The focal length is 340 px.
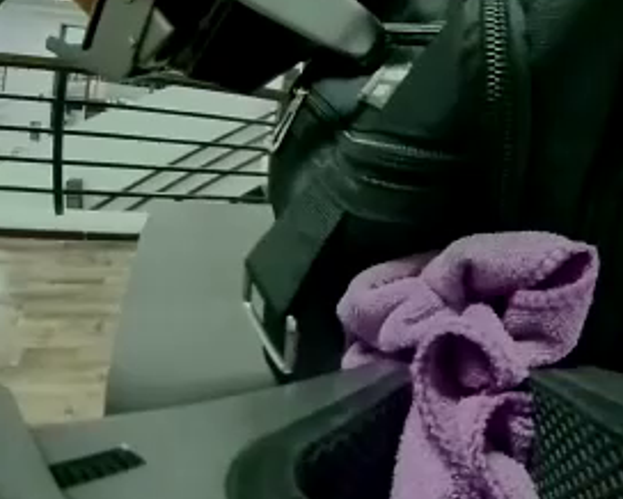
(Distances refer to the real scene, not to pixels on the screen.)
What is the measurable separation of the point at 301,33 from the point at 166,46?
3.46 inches

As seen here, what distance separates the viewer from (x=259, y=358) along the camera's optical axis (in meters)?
0.42

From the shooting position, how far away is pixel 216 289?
0.55 metres

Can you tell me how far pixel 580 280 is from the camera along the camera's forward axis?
2.98 inches

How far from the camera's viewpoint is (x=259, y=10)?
5.71 inches

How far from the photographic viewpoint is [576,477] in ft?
0.19

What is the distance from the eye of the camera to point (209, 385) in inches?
14.59

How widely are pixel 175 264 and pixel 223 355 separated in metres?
0.23

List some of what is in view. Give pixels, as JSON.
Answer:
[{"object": "cloth", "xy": [472, 310]}]

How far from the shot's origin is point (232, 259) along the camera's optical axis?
644 mm

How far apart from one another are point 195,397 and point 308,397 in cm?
31.1

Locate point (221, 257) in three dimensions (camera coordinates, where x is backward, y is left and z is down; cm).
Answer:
(-64.5, 15.5, 1.5)

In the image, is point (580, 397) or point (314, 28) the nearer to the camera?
point (580, 397)

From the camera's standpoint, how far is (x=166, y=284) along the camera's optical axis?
0.53 metres

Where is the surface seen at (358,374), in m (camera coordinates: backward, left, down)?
(-0.098, -0.011, 0.035)

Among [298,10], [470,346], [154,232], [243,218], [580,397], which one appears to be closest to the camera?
[580,397]

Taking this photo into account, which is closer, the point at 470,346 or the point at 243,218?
the point at 470,346

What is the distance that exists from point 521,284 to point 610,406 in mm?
41
